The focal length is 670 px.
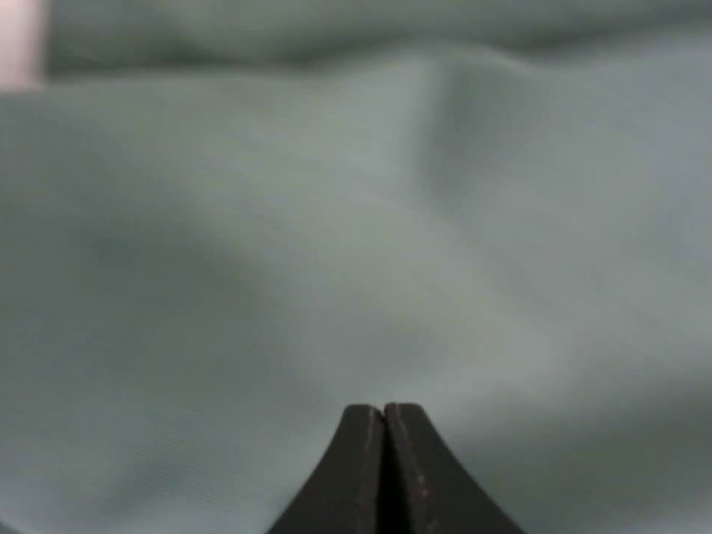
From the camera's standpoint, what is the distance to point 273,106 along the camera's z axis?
219mm

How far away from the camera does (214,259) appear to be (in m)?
0.214

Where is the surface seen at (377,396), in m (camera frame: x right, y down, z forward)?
(0.007, 0.041, 0.210)

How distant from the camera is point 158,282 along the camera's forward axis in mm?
215

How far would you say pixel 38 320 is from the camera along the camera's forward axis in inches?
8.26

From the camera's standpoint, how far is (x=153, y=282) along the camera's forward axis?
215 mm

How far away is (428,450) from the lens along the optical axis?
0.313 feet

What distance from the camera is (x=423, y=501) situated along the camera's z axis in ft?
0.268

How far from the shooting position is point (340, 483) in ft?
0.284

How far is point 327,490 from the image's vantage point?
8.5cm

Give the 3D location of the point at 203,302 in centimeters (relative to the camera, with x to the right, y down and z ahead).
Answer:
(-4.9, 1.1, 21.4)
